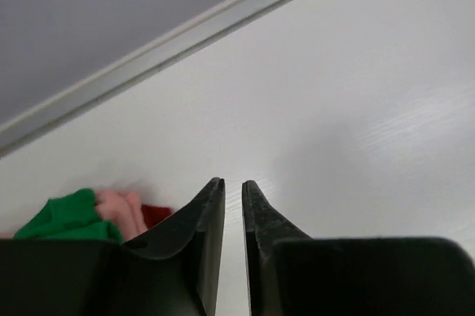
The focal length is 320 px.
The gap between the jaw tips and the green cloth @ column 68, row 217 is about 251 mm.
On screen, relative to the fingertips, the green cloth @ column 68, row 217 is lower.
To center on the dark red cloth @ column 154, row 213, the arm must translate left.
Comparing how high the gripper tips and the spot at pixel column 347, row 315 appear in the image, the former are higher.
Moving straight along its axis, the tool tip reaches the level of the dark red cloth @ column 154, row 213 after 84 mm.
